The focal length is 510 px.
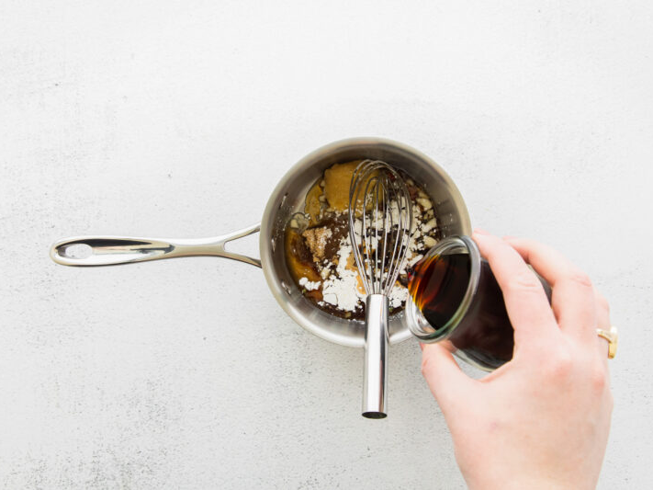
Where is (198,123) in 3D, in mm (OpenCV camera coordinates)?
(-164, -156, 651)

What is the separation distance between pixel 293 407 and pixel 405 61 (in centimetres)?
46

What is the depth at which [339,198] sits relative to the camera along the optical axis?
59cm

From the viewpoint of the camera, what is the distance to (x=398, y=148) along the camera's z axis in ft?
1.74

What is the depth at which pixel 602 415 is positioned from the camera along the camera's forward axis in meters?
0.38

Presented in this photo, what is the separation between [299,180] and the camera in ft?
1.88

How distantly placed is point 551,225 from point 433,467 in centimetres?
34

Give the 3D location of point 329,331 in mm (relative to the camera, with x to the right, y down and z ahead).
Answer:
(3, 92, 542)

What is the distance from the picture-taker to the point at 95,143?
0.66m

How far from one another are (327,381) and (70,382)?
333mm

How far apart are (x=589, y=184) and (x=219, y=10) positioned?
53 centimetres

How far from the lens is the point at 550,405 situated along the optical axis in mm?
361

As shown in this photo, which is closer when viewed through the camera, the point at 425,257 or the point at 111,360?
the point at 425,257

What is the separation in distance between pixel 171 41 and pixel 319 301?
390mm

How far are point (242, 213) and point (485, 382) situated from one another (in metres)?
0.37

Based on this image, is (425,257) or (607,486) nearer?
(425,257)

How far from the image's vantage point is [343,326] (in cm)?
56

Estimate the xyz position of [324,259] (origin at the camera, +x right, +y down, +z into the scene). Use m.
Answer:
(0.00, 0.02, 0.59)

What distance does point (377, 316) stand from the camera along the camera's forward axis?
1.60ft

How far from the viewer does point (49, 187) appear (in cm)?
66
